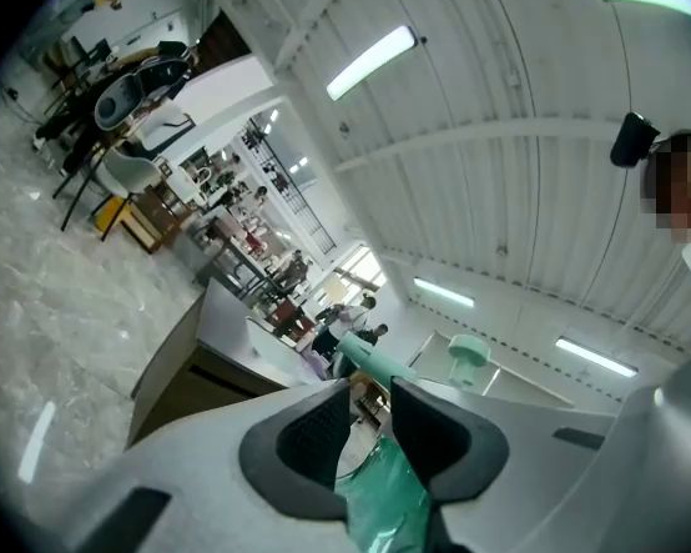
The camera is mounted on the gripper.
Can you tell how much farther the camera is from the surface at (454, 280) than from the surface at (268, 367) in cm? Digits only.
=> 215
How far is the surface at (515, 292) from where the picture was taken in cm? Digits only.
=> 192
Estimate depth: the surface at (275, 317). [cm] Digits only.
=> 320
